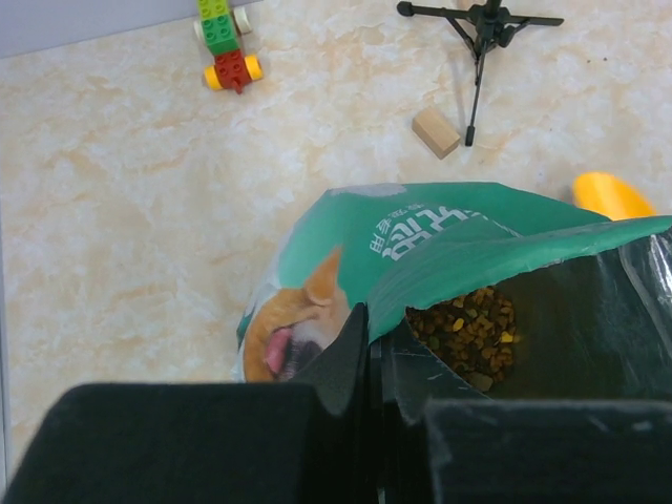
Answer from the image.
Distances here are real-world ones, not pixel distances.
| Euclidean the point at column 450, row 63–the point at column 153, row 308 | 43.2 centimeters |
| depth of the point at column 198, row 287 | 50.5 centimeters |
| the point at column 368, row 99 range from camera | 52.0 centimeters |
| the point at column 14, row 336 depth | 52.3 centimeters |
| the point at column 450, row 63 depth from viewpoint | 51.5 centimeters |
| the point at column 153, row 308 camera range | 50.8 centimeters |
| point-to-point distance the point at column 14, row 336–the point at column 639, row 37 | 78.0 centimeters |
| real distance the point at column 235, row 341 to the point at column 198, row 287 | 7.3 centimeters |
